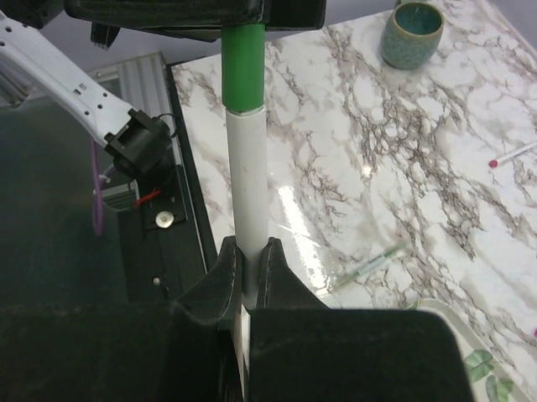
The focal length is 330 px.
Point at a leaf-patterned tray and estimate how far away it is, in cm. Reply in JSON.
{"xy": [470, 352], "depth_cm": 45.4}
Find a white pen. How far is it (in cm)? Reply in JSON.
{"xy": [247, 184], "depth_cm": 11.0}
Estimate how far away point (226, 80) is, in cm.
9.4
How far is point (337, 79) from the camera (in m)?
0.65
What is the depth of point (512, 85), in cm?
63.2
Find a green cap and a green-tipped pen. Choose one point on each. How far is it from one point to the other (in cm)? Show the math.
Green cap: at (243, 63), depth ≈ 9.0 cm
Green-tipped pen: at (369, 266), depth ≈ 50.7 cm
Difference in the image plane ≈ 21.0 cm
Depth difference = 50.7 - 9.0 = 41.7 cm
Straight-line distance = √(difference in the image plane² + depth difference²) = √(21.0² + 41.7²) = 46.7 cm
